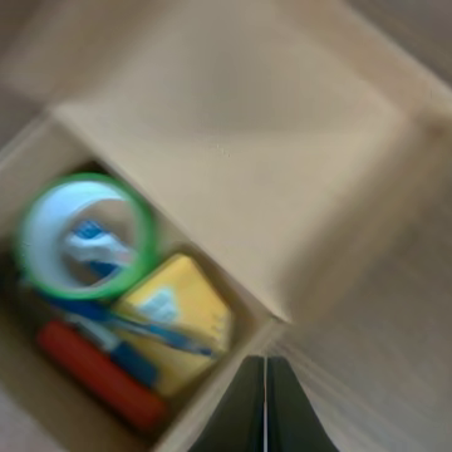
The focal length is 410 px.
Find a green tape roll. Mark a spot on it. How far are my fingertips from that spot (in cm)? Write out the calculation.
Where the fingertips would meet: at (266, 374), depth ≈ 9.5 cm
Green tape roll: at (83, 192), depth ≈ 31.0 cm
Forward = object depth - fingertip depth = 31.0 - 9.5 = 21.5 cm
Right of the fingertips ≈ -14.0 cm
Down from the fingertips ≈ -5.9 cm
Distance = √(forward² + right² + down²) = √(21.5² + (-14.0)² + (-5.9)²) = 26.3 cm
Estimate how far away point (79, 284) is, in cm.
31.0
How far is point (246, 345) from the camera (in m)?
0.30
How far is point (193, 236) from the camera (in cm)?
23.6
